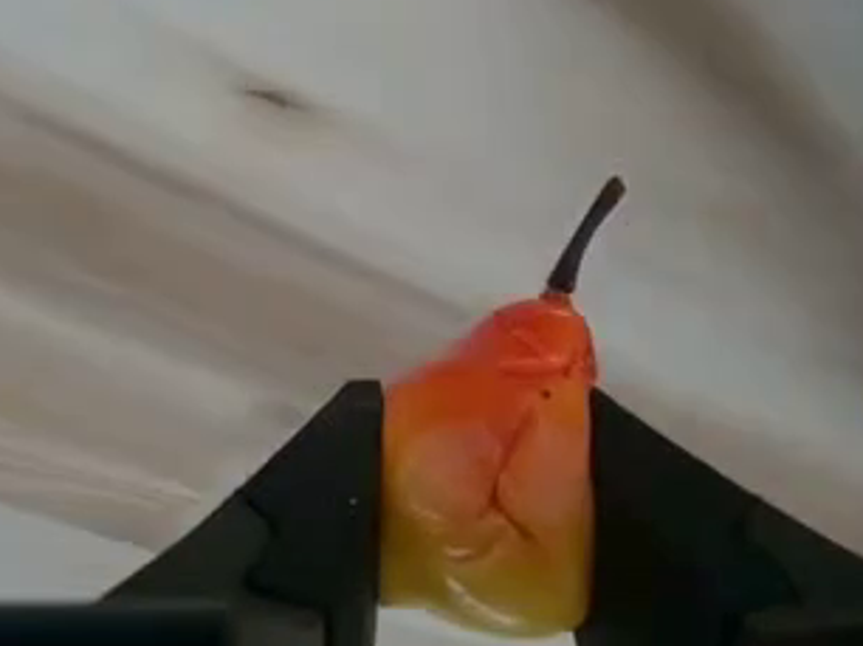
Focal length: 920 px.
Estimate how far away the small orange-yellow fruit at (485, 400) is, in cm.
9.5
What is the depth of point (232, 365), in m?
0.202
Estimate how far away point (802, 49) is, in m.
0.170
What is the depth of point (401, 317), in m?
0.211
